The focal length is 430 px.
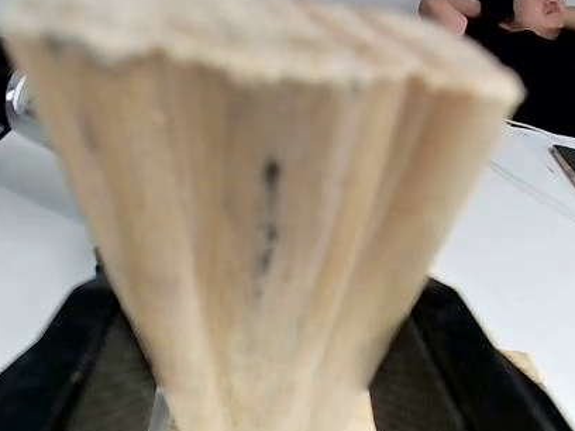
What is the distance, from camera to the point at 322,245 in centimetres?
5.7

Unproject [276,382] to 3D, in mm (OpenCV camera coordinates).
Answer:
(-2, 29, 72)

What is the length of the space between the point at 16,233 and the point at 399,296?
1.126 feet

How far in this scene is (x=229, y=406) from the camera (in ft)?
0.259

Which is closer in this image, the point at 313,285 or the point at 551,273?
the point at 313,285

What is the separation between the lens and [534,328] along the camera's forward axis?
0.331 meters

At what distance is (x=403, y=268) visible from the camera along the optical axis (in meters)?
0.063

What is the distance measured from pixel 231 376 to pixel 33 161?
41.9 centimetres

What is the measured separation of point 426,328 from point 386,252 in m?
0.014

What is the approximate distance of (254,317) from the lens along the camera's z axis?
0.061 meters

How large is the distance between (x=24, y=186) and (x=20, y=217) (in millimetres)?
47

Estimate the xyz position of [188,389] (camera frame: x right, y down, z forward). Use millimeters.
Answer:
(-18, 32, 75)

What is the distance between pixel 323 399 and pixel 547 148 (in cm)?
67.0

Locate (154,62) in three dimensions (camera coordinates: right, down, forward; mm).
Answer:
(-15, -17, 50)

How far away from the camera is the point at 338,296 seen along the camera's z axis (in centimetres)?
6.2

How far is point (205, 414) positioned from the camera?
0.270 feet

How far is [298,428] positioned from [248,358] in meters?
0.031

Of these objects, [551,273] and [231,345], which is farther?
[551,273]

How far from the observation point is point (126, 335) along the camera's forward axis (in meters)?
0.063

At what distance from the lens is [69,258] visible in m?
0.308
